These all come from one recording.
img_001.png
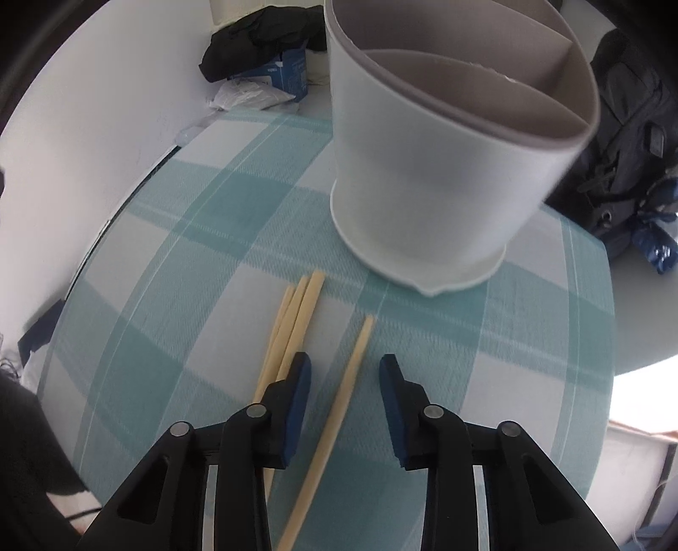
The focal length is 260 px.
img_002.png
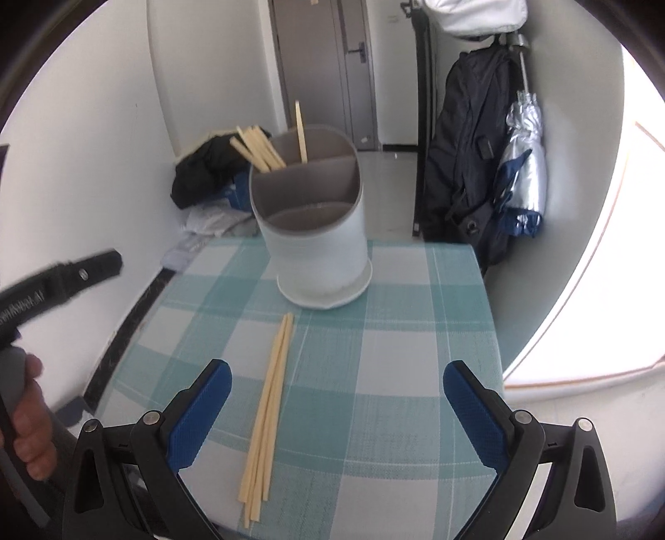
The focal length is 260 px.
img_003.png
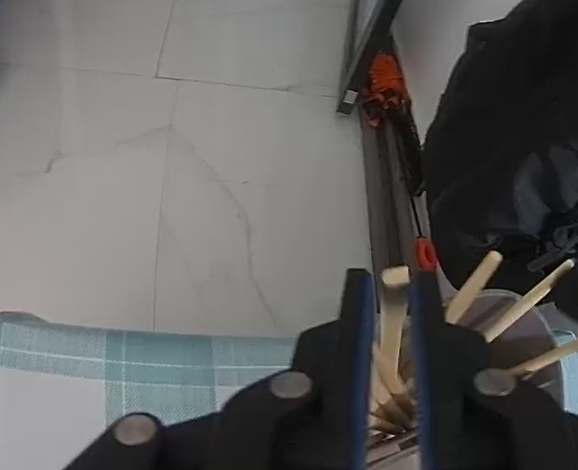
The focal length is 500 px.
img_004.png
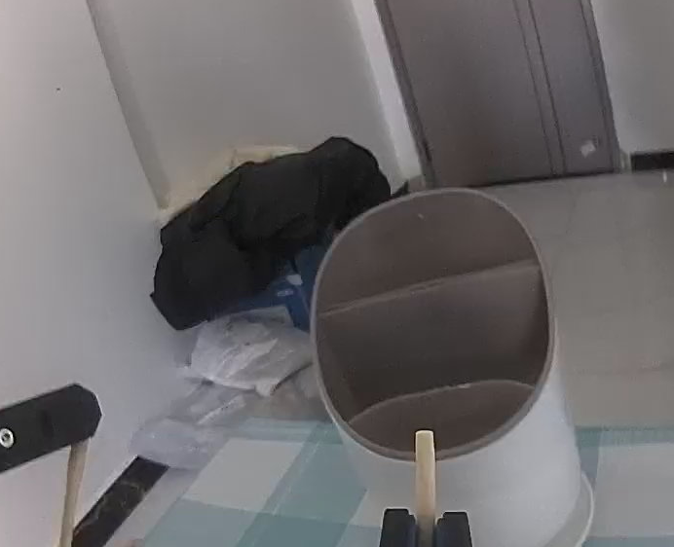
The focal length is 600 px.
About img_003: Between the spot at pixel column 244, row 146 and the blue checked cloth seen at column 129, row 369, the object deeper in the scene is the spot at pixel column 244, row 146.
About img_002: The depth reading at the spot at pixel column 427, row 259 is 12.9 in.
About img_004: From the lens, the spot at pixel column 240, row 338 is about 51.4 in away.
